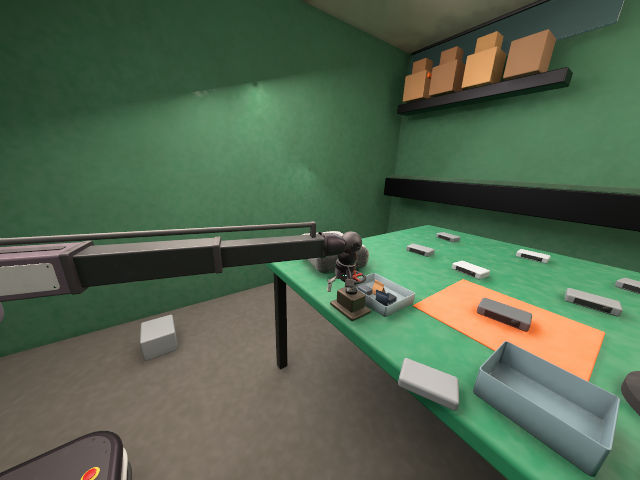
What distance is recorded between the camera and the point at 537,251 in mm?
1593

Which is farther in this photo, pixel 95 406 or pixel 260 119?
pixel 260 119

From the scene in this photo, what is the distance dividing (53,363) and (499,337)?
2.522 m

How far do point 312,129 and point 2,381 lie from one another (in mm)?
2931

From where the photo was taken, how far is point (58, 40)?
4.450 feet

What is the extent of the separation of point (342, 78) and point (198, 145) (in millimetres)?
1681

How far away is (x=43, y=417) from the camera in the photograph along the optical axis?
47.54 inches

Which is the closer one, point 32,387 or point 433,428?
point 433,428

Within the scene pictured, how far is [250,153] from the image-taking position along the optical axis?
2145 millimetres

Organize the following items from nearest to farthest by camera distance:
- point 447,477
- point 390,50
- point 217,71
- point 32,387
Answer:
point 447,477
point 32,387
point 217,71
point 390,50

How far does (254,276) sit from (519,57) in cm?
303.5

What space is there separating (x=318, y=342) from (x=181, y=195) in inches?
64.31

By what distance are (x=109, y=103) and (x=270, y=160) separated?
3.875 feet

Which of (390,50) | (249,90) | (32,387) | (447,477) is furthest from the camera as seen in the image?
(390,50)

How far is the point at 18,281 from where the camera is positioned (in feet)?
1.511

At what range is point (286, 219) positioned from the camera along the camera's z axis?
2.548 metres

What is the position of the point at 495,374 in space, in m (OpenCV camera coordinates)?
(0.465, 0.356, 0.610)

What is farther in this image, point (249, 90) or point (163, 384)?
point (249, 90)

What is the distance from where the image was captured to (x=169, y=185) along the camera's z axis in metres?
1.852

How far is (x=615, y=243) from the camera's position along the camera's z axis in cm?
182.5

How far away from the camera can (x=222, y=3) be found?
1743mm

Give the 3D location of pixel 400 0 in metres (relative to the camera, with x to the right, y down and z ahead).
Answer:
(0.704, -2.095, 2.017)

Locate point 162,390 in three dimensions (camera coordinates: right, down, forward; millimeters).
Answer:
(-935, 894, 1369)
